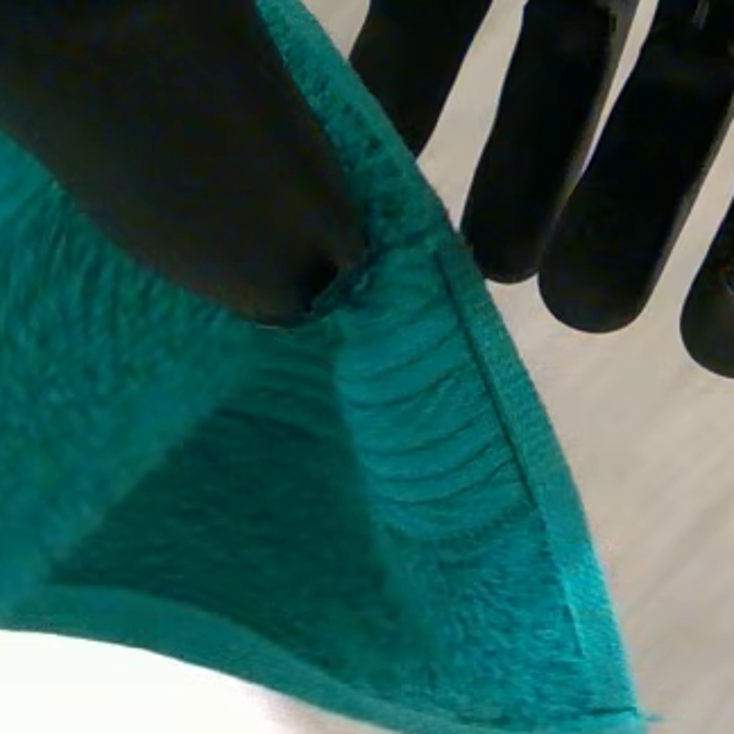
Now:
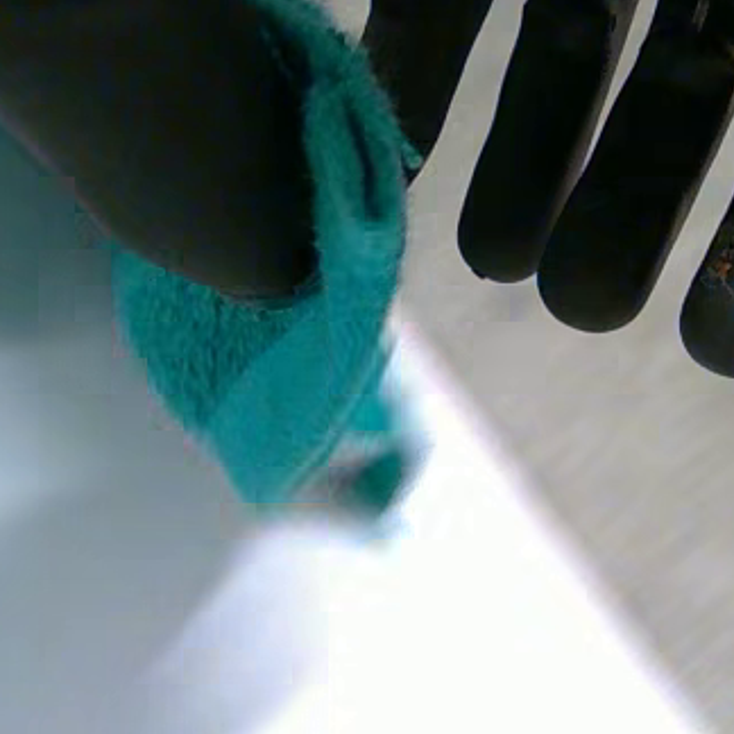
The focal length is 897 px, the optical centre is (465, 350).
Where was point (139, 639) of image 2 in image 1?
out of view
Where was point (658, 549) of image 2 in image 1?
out of view
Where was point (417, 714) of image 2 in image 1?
out of view
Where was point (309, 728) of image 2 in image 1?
out of view
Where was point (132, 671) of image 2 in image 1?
out of view
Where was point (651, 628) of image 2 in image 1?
out of view
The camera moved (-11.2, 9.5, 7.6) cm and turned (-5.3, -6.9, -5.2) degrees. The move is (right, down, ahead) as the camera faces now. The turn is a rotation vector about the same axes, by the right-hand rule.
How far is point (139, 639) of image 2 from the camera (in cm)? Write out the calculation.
In image 1: out of view, so can't triangulate
Estimated depth ≈ 24.7 cm
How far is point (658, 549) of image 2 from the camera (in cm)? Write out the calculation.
In image 1: out of view, so can't triangulate
Estimated depth ≈ 54.3 cm
